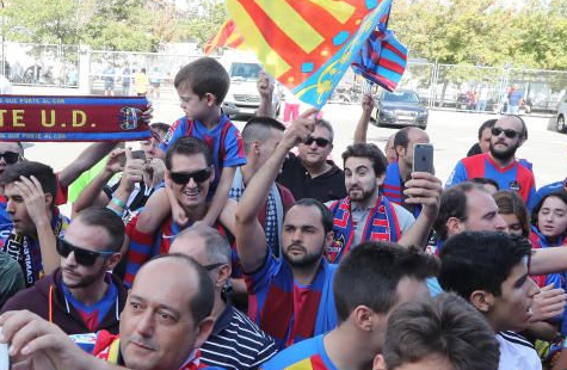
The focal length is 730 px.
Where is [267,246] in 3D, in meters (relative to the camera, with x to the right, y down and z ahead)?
(-0.10, 0.37, 4.34)

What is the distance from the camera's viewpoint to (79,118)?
14.9 ft

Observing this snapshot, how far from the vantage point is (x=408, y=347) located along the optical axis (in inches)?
77.0

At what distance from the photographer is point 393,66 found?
6.54m

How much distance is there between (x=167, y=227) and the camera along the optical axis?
4433 mm

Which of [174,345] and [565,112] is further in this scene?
[565,112]

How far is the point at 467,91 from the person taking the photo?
126ft

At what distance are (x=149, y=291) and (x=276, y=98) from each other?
2151cm

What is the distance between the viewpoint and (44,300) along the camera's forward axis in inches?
129

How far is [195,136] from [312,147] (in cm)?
167

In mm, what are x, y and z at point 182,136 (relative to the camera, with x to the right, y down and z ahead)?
(-704, -333, 5013)

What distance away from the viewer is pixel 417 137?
710 cm

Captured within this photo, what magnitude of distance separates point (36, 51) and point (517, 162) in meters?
37.9

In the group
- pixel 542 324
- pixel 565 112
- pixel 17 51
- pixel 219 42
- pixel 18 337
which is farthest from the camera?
pixel 17 51

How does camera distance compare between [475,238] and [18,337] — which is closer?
[18,337]

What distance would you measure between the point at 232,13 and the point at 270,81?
105 cm

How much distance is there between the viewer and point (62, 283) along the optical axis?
3.30 meters

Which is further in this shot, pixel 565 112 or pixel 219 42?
pixel 565 112

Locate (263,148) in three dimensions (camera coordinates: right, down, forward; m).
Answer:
(-0.16, -0.27, 5.51)

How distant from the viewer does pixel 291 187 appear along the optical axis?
6.55 metres

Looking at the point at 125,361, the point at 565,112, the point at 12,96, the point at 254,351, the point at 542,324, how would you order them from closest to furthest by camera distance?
the point at 125,361
the point at 254,351
the point at 542,324
the point at 12,96
the point at 565,112

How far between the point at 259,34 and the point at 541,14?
41.2m

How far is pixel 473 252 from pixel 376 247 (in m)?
0.49
